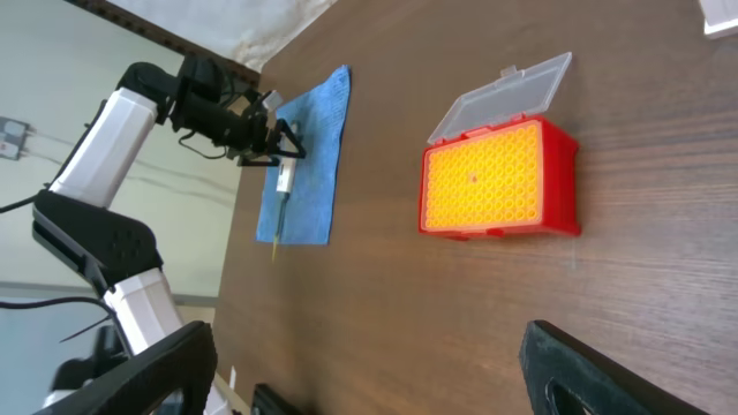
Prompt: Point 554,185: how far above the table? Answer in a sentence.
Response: Point 554,185 is 4.1 centimetres above the table.

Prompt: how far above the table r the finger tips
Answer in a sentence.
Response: The tool tip's height over the table is 24.3 centimetres.

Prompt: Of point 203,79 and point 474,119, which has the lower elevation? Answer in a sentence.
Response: Of point 203,79 and point 474,119, point 474,119 is lower.

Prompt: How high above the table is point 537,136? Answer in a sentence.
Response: Point 537,136 is 5.7 centimetres above the table.

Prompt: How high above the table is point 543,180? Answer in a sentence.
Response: Measured up from the table, point 543,180 is at 5.8 centimetres.

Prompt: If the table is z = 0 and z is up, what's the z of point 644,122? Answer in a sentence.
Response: Measured up from the table, point 644,122 is at 0.0 centimetres.

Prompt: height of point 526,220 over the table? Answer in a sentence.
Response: Measured up from the table, point 526,220 is at 5.9 centimetres.

